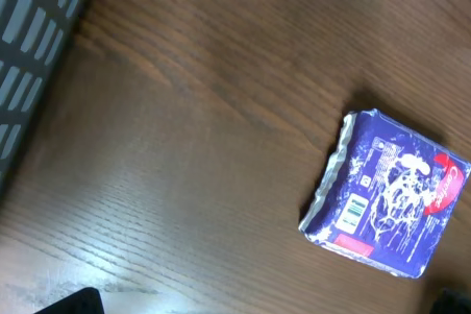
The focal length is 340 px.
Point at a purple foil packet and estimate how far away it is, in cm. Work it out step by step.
Position in the image: (393, 182)
Edges: (355, 259), (413, 131)
Span in the image = √((413 - 355)² + (259 - 131)²) = 141 px
True span ≈ 12.6 cm
Distance = focal length · true span / span in the image = 340 · 12.6 / 141 = 30.4 cm
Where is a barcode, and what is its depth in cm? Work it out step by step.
Position in the image: (351, 215)
Edges: (343, 231), (361, 196)
Span in the image = √((361 - 343)² + (231 - 196)²) = 39 px
True span ≈ 3.4 cm
Distance = focal length · true span / span in the image = 340 · 3.4 / 39 = 29.6 cm
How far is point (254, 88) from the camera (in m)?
0.317
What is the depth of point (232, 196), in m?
0.326
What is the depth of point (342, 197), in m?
0.293
